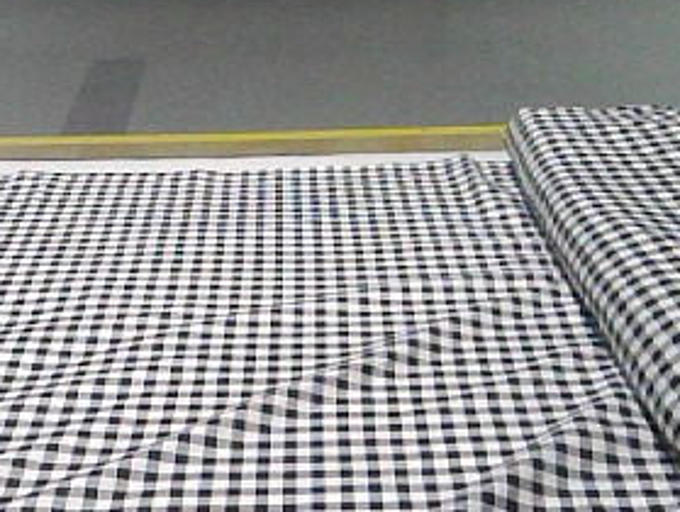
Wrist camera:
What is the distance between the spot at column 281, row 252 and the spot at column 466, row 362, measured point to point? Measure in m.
Around 0.295 m, point to point.
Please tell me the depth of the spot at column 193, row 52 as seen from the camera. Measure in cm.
383.7 cm from the camera.
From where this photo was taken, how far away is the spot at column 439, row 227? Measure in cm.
Close to 129.5 cm.
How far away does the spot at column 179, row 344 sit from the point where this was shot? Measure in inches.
Around 42.2 in.
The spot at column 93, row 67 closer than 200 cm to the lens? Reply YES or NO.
NO.
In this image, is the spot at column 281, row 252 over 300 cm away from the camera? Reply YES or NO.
NO.
